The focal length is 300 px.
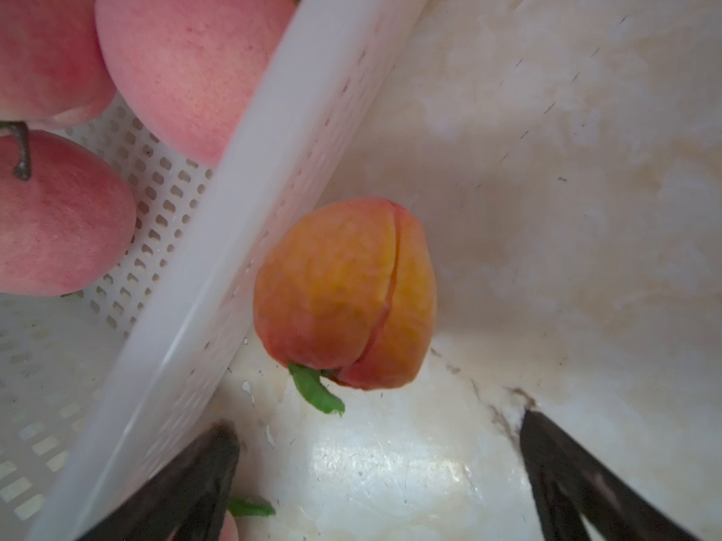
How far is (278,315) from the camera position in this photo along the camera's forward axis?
10.4cm

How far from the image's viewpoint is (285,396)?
17.4 centimetres

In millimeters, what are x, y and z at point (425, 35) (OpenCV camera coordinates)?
(34, -115, 154)

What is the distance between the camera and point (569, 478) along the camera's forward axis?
73 mm

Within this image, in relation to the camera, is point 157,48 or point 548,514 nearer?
point 548,514

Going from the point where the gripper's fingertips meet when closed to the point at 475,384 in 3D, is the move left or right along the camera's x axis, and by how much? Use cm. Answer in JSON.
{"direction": "right", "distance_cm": 5.1}

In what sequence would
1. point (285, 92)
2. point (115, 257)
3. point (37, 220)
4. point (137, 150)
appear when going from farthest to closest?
1. point (137, 150)
2. point (115, 257)
3. point (37, 220)
4. point (285, 92)

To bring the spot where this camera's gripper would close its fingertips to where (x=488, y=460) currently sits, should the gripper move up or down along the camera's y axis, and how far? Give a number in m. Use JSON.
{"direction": "down", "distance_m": 0.039}

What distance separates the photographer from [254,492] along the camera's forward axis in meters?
0.178

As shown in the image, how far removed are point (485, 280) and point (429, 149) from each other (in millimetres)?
69

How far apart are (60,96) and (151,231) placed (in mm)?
87

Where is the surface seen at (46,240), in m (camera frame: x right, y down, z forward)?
(-0.137, -0.012, 0.141)

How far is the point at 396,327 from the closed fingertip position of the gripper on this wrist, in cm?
3.1

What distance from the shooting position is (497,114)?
14.5cm

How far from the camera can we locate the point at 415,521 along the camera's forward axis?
6.13 inches

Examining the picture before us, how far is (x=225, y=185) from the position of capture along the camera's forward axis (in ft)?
0.212

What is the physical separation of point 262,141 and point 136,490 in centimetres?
8.4

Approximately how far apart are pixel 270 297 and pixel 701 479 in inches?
7.66

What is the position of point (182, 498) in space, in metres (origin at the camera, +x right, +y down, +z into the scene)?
(-0.045, 0.054, 0.081)

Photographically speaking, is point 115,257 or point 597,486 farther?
point 115,257

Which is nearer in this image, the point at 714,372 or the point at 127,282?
the point at 714,372

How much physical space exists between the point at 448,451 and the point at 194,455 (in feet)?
0.382

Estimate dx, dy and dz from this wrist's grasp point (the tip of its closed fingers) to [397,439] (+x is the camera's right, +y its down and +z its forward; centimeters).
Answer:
(1.3, 3.3, 6.2)

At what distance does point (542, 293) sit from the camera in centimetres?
14.1

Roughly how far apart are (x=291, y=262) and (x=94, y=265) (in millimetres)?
126

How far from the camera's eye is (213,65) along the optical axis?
0.109m

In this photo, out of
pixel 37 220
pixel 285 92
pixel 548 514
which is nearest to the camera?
pixel 285 92
